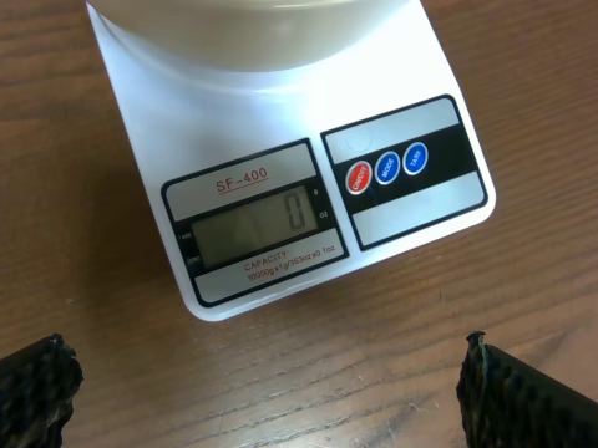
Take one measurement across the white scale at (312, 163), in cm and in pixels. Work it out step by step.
Real size ≈ 14.7 cm
Edge pixels: (140, 168), (447, 62)
Size in the image = sqrt((447 - 140)^2 + (168 - 62)^2) = 325 px
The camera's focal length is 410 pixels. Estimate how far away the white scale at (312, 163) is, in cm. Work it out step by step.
Distance = focal length * real size / size in the image = 410 * 14.7 / 325 = 18.5 cm
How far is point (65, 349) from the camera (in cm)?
9.5
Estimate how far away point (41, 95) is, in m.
0.191
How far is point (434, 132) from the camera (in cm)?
18.3
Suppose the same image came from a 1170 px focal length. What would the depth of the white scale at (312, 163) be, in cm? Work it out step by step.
Distance = focal length * real size / size in the image = 1170 * 14.7 / 325 = 52.9 cm
